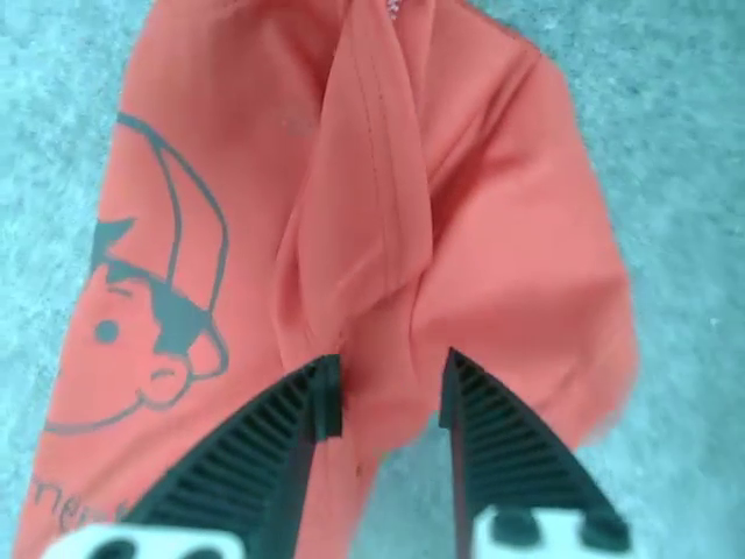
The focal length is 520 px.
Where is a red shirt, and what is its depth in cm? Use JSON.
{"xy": [501, 234], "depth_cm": 17.3}
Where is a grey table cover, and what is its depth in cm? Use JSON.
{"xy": [675, 140], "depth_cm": 18.9}
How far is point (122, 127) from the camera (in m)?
0.20
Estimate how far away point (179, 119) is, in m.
0.20
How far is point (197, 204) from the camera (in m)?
0.20
